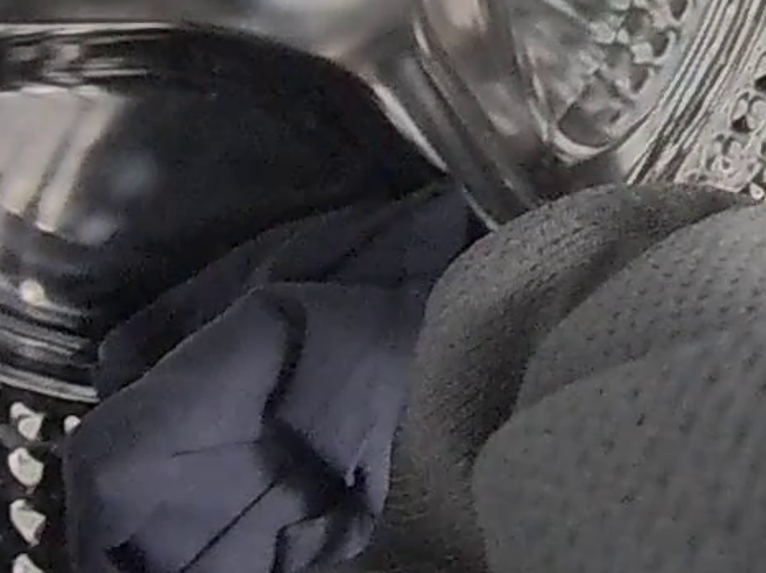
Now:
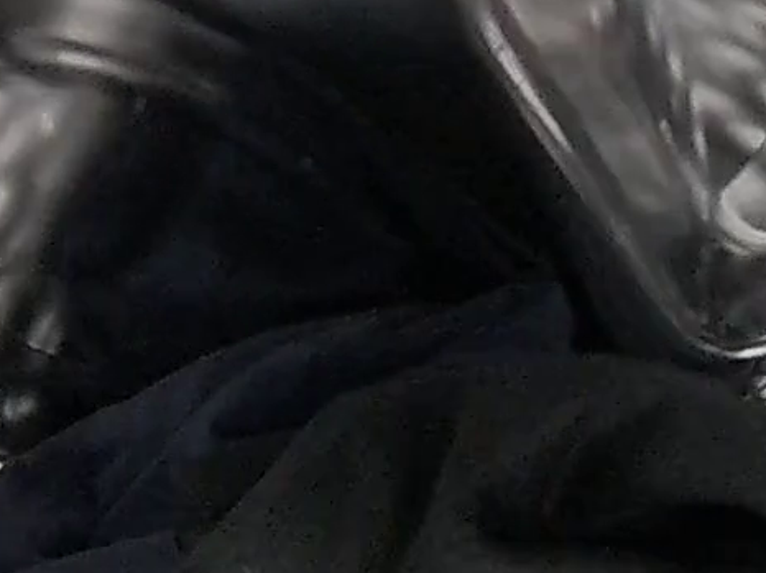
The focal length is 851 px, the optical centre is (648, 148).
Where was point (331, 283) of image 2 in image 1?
[316, 191]
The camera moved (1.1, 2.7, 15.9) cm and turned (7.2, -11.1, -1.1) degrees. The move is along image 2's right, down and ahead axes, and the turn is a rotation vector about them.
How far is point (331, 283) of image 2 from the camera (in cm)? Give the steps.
In image 1: (316, 191)
Lens distortion: too large to triangulate
Depth ≈ 22.7 cm
